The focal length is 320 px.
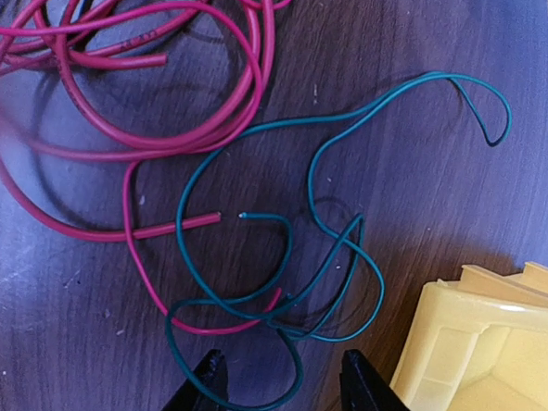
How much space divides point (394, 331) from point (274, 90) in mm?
129

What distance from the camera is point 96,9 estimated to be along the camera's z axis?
0.07m

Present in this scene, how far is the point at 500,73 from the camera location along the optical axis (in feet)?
0.47

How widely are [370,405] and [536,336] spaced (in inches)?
8.83

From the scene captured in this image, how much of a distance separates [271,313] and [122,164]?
0.07m

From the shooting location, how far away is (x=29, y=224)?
80mm

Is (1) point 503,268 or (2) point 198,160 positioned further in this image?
(1) point 503,268

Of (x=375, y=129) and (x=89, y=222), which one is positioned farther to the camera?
(x=375, y=129)

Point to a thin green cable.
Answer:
(289, 239)

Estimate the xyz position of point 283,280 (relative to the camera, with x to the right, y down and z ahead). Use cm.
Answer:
(0.3, 2.8, 11.6)

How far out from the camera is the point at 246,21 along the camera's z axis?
9.2 centimetres

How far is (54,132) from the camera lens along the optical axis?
0.257 ft

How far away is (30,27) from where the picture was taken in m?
0.07

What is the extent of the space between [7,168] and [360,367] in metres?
0.12

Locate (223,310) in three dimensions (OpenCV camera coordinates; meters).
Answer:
(-0.019, 0.038, 0.110)

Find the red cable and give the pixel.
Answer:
[145, 71]

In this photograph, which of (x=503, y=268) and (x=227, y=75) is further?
(x=503, y=268)

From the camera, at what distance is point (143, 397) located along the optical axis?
104 mm

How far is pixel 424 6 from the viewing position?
11.6 cm
